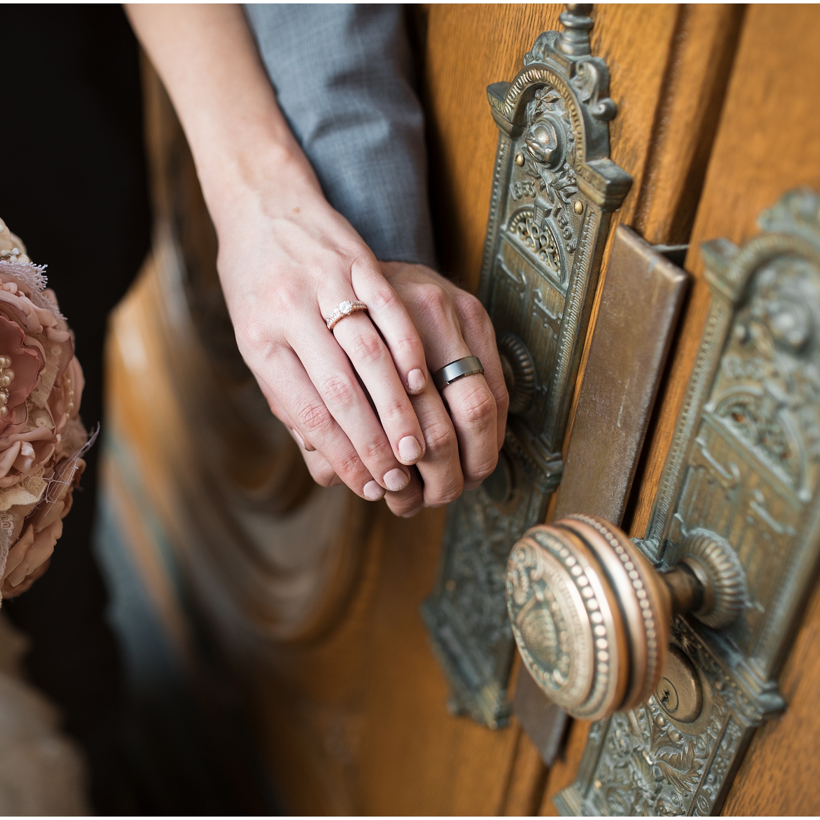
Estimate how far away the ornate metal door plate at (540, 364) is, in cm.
43.8
